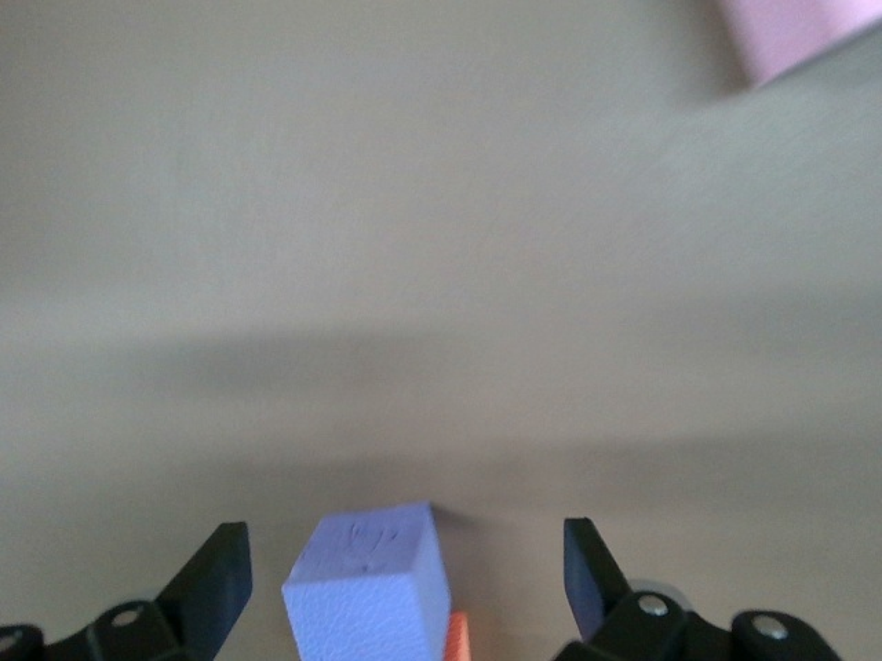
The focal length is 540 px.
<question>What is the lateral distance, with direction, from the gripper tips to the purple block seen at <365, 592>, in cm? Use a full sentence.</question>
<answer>The left/right gap between the gripper fingers and the purple block seen at <365, 592> measures 2.1 centimetres left.</answer>
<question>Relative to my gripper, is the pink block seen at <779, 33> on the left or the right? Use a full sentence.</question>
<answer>Aligning the TCP with the pink block seen at <779, 33> requires a shift to the right.</answer>
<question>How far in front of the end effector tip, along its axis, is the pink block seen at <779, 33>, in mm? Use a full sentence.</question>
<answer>Only counting the approach direction, the pink block seen at <779, 33> is forward of the fingertip plane by 60 millimetres.</answer>
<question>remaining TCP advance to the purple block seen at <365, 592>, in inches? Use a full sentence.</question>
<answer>Ignoring sideways offset, the purple block seen at <365, 592> is ahead of the fingertips along the approach axis by 1.9 inches.</answer>
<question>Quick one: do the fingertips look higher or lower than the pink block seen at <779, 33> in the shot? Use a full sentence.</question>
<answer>The fingertips are lower in the shot.</answer>
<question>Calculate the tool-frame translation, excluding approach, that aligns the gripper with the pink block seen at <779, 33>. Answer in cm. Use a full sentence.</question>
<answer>To center the pink block seen at <779, 33> on the tool axis, the gripper moves 14.2 centimetres right and 17.0 centimetres up.</answer>
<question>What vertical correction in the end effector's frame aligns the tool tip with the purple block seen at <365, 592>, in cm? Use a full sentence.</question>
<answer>The up/down offset of the purple block seen at <365, 592> from the tool axis, in the tool frame, is 5.2 centimetres down.</answer>
